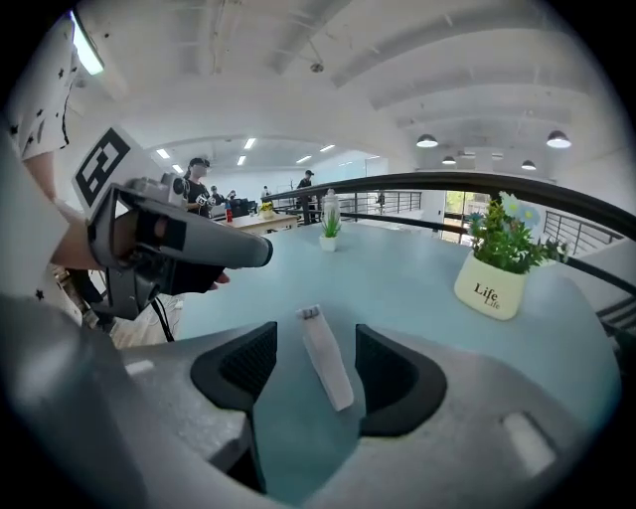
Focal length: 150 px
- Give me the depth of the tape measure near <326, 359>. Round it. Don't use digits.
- Twelve centimetres
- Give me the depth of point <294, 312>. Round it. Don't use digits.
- Twenty-three centimetres
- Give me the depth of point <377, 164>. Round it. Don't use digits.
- Four hundred sixty-six centimetres
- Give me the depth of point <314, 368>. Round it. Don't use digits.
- Fourteen centimetres
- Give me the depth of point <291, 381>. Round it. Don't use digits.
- Thirteen centimetres
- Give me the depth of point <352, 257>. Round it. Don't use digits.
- Forty-one centimetres
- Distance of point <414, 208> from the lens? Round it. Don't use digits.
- Five hundred fifty-two centimetres
